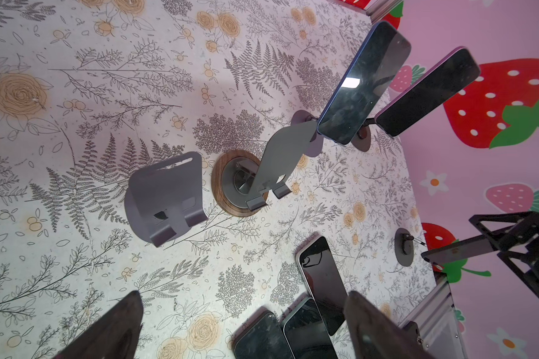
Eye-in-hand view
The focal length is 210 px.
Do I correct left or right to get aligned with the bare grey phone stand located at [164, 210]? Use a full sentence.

Horizontally, the bare grey phone stand located at [164, 210] is offset from the gripper to the left.

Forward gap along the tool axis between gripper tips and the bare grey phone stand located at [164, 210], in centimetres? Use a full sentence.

The remaining forward travel before the fingers are even with the bare grey phone stand located at [164, 210] is 9.9 cm.

